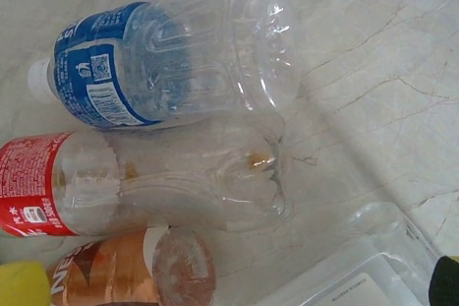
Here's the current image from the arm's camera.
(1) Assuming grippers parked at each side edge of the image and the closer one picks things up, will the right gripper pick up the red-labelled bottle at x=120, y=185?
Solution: no
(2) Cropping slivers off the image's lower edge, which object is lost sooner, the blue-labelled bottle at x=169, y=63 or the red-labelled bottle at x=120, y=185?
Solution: the red-labelled bottle
